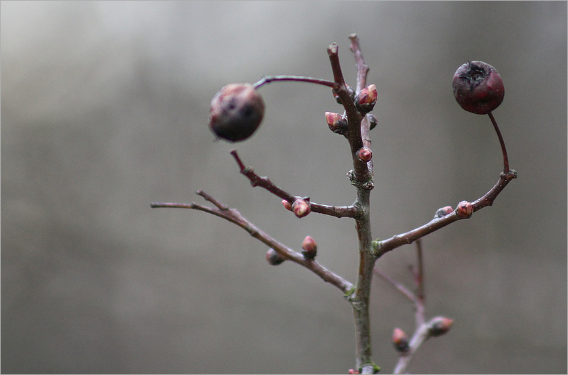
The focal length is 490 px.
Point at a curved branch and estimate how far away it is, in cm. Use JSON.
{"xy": [443, 220], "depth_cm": 8.5}
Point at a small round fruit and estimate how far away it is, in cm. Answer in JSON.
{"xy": [236, 112], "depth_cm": 7.0}
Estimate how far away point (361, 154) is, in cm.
8.1
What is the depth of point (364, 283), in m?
0.09
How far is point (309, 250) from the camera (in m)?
0.10
